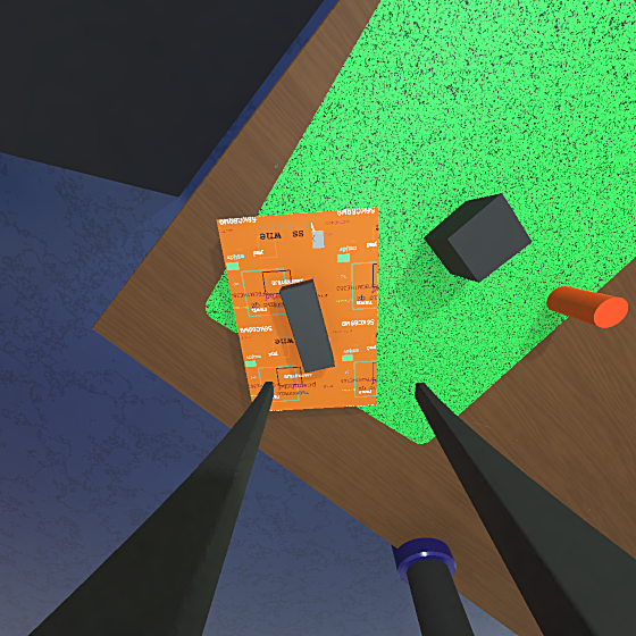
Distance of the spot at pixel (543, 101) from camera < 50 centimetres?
yes
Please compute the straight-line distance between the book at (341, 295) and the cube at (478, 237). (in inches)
about 4.6 inches
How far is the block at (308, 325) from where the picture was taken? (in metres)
about 0.216 metres
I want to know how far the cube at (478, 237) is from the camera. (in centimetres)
about 18.7 centimetres
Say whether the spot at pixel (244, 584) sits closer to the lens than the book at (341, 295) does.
no
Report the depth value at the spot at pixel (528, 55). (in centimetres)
about 18.7 centimetres
